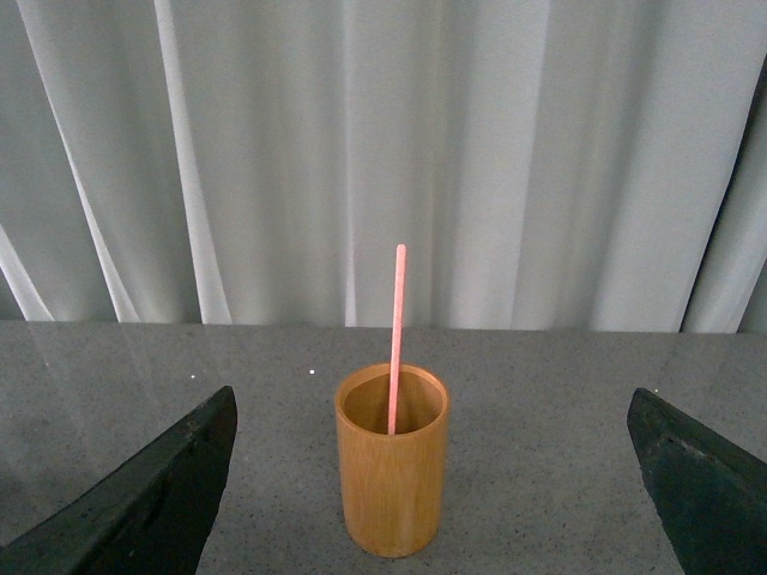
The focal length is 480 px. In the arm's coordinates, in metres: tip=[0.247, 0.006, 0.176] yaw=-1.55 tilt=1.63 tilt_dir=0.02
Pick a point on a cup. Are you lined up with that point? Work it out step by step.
Cup: pixel (392, 473)
Spot straight below the gripper: below the image
Error right in the image ~ -0.008 m
Error up in the image ~ 0.151 m
Image right, in the arm's axes = (cos(yaw), sin(yaw)) = (cos(-1.55), sin(-1.55)) = (0.021, -1.000)
Image up, in the arm's axes = (-sin(yaw), cos(yaw)) = (1.000, 0.021)
Move = error right * image right + error up * image up = -0.008 * (0.021, -1.000) + 0.151 * (1.000, 0.021) = (0.151, 0.011) m
New position = tip + move = (0.247, 0.006) + (0.151, 0.011) = (0.398, 0.017) m
Length of the move = sqrt(0.151**2 + 0.011**2) = 0.151 m
Lined up (within 0.02 m)? 0.151 >= 0.02, so no
